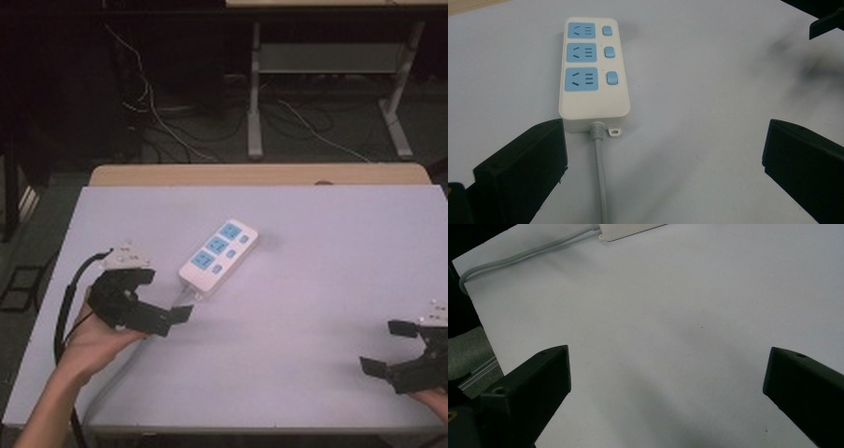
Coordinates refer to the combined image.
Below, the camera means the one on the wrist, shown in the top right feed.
gripper aperture needed for the power strip at (593, 69)? (in millimeters) Answer in a sentence.
The true width of the power strip at (593, 69) is 69 millimeters.
